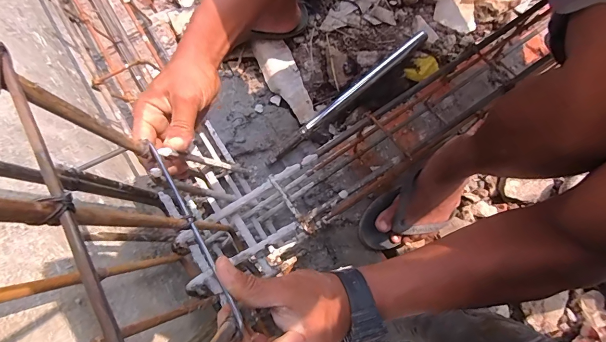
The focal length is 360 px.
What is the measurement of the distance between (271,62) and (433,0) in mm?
398

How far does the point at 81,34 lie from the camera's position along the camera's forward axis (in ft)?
2.429

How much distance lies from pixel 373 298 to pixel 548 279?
158 millimetres

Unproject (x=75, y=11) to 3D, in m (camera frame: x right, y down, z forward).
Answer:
(-0.481, -0.337, 0.752)

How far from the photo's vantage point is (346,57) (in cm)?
76.6

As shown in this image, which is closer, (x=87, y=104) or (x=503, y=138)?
(x=503, y=138)

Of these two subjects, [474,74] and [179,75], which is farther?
[474,74]

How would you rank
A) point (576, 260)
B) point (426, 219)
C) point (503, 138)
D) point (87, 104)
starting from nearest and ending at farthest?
point (576, 260) → point (503, 138) → point (87, 104) → point (426, 219)

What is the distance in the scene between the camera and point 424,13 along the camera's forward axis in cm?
80.0

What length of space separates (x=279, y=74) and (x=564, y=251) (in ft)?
1.888

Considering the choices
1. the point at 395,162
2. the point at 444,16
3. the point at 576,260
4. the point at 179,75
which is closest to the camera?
the point at 576,260

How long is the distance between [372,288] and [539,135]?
0.209 m

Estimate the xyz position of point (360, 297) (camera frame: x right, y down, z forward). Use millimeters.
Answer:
(50, 111, 312)

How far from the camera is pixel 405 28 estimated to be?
2.602 ft

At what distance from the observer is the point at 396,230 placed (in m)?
0.638

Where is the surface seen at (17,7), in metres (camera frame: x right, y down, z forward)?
(-0.439, -0.251, 0.546)

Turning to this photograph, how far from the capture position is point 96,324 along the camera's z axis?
286 millimetres

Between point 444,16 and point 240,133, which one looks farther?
point 444,16

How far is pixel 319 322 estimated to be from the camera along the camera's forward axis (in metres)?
0.276

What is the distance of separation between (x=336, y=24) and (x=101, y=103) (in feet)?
1.620

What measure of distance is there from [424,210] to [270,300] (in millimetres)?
418

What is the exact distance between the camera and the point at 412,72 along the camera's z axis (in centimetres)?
75.3

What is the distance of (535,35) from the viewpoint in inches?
28.51
